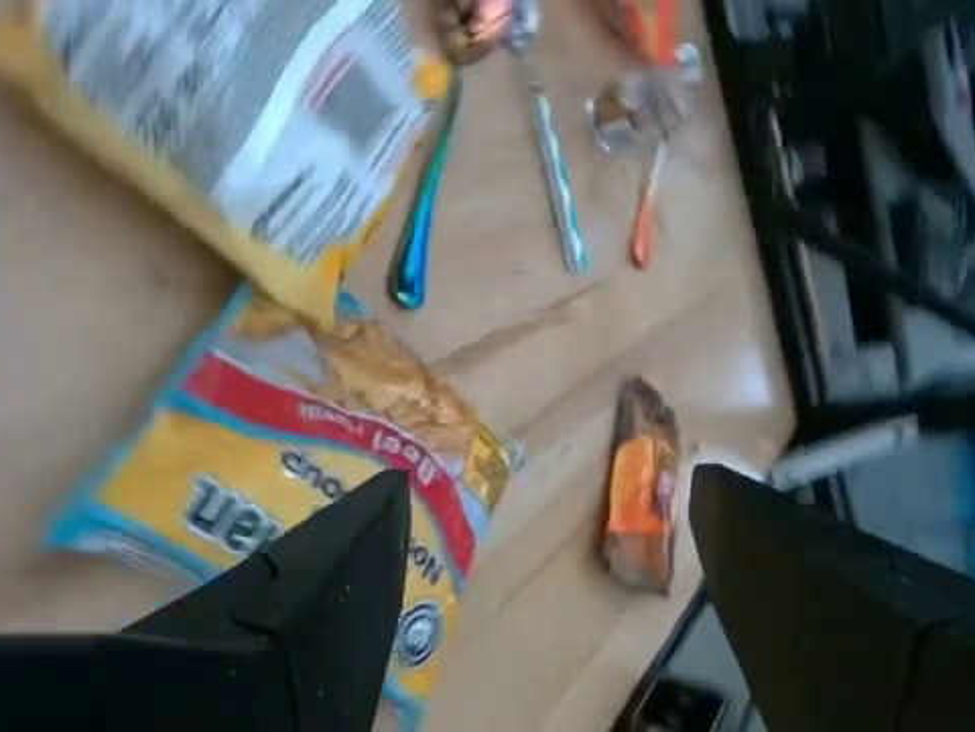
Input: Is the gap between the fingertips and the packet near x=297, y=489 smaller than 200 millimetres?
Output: yes
